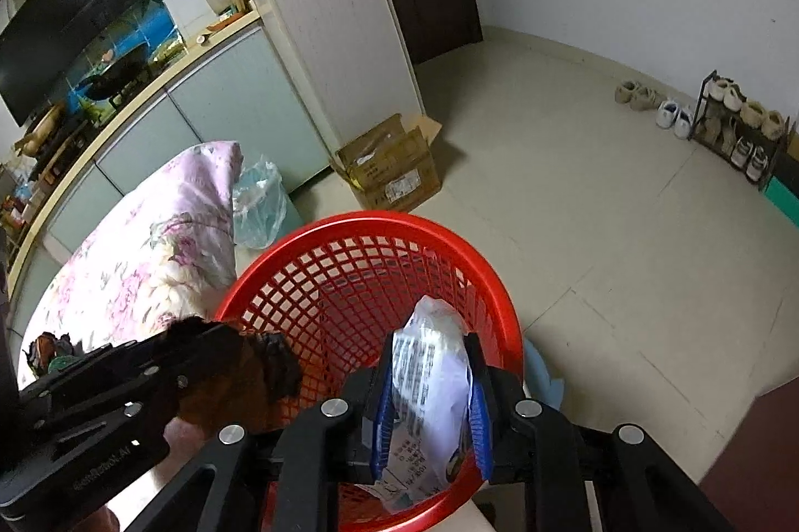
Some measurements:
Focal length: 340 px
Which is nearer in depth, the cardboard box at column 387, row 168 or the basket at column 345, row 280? The basket is closest.
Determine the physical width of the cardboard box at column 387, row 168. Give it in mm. 280 millimeters wide.
